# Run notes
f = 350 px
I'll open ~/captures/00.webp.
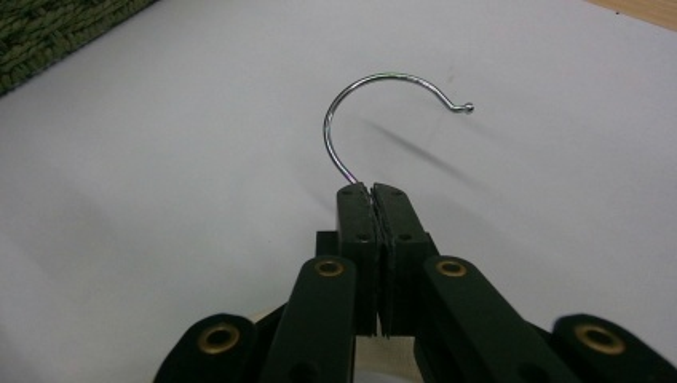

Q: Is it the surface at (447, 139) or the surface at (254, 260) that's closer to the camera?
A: The surface at (254, 260), by the look of it.
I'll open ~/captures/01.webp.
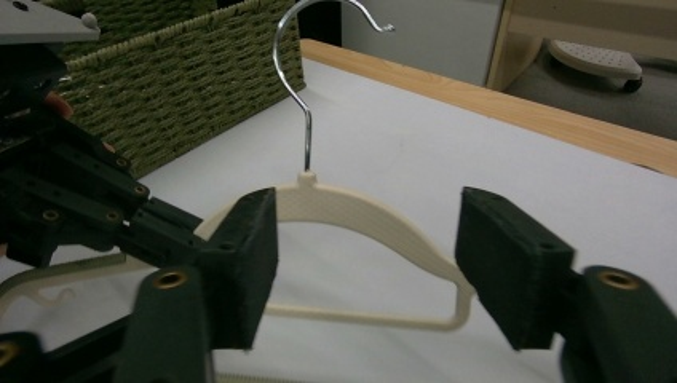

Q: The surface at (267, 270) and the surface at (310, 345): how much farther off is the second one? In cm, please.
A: Close to 12.2 cm.
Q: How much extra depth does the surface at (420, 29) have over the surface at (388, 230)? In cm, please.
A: 126.3 cm more distance.
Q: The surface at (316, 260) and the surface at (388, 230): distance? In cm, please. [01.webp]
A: Best guess: 11.2 cm.
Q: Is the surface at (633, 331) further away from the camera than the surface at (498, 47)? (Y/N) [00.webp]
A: N
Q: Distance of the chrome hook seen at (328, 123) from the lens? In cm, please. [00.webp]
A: Estimated at 15.5 cm.
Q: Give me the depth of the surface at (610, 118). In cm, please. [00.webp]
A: The surface at (610, 118) sits about 15.4 cm away.
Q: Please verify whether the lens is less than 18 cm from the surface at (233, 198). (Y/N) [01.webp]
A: N
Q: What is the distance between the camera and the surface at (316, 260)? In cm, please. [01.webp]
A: I'd estimate 25.8 cm.
